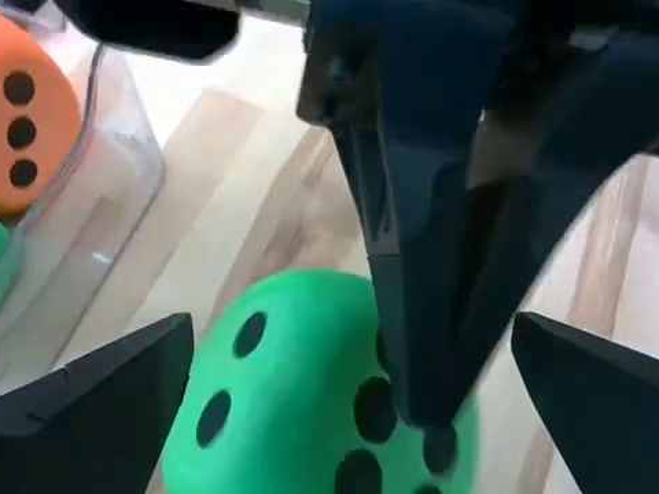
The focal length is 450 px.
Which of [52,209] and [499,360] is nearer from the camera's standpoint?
[499,360]

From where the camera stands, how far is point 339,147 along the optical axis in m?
0.122

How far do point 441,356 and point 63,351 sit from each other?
210mm

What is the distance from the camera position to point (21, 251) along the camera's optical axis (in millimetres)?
237

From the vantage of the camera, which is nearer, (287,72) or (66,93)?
(66,93)

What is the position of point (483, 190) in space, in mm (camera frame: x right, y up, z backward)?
(32, 12, -94)

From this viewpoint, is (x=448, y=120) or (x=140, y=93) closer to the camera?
(x=448, y=120)

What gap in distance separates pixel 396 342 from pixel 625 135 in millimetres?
54

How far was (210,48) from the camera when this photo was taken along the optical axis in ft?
0.374

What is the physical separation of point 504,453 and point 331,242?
0.135 metres

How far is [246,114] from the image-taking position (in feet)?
0.903

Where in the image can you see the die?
[283, 398]

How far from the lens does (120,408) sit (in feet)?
0.237

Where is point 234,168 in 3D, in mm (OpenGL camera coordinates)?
(-57, 47, -262)

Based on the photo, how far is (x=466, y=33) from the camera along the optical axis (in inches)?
2.62

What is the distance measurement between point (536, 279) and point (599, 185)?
20mm

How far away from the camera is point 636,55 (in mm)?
68

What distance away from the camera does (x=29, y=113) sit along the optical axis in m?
0.213
